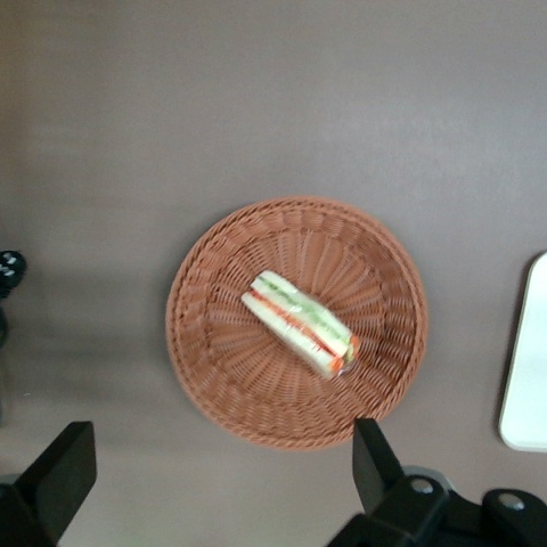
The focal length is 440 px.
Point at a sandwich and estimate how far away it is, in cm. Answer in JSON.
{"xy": [300, 325], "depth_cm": 45.2}
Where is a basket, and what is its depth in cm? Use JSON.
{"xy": [211, 354], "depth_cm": 53.6}
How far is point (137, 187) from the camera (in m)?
0.516
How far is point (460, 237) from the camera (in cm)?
53.9
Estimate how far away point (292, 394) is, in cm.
55.0
